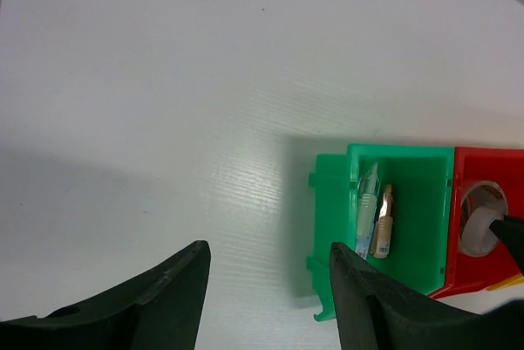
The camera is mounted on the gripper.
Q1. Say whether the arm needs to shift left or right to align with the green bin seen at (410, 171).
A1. Going by the photo, right.

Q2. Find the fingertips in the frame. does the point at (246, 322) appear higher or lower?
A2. The point at (246, 322) is lower in the frame.

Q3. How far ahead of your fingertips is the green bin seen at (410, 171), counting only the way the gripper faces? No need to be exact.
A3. About 18 centimeters, forward only.

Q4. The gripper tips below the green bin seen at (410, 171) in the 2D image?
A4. Yes.

